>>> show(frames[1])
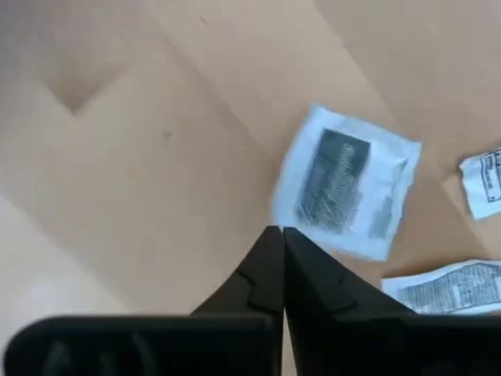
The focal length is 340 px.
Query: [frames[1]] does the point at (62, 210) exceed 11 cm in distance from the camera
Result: Yes
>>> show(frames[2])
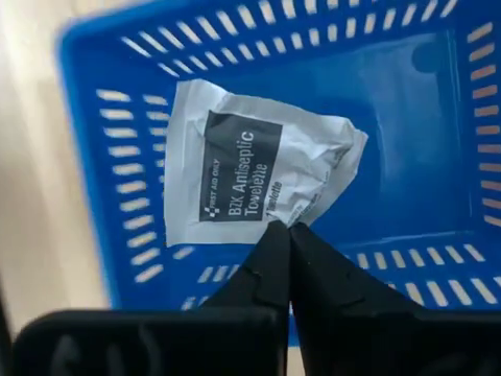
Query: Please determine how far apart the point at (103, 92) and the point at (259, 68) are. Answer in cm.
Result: ~6.7 cm
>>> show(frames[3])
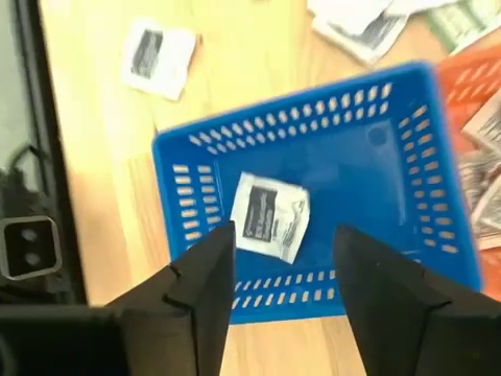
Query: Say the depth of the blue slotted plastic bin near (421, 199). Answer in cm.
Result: ~18.9 cm
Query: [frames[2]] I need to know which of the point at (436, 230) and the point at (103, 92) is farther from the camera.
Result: The point at (436, 230)
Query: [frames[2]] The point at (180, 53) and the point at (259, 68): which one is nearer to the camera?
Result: The point at (180, 53)
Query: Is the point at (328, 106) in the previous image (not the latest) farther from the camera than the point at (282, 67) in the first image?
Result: Yes
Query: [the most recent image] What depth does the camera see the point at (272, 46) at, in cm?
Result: ~23.5 cm
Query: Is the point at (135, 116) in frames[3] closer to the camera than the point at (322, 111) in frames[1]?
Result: No
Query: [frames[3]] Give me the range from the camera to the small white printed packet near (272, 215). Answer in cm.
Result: ~22.6 cm
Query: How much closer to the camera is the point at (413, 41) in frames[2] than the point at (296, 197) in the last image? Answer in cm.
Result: 8.2 cm
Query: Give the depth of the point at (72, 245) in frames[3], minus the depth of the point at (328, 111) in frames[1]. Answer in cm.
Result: 15.0 cm
